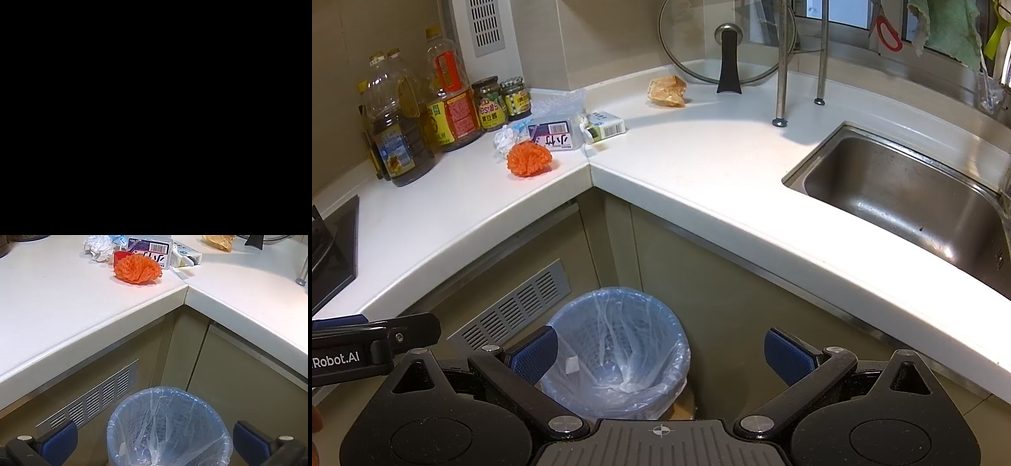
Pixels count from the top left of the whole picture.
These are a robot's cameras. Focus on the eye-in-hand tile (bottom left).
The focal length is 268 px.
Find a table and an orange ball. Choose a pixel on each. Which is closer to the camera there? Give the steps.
Table: pixel (38, 311), depth ≈ 33.9 cm
Orange ball: pixel (137, 268), depth ≈ 40.2 cm
Depths: 33.9 < 40.2
Closer: table
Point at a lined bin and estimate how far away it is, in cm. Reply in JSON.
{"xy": [169, 436], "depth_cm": 64.8}
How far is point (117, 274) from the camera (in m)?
0.426
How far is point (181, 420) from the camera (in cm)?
61.6
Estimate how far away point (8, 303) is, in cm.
34.5
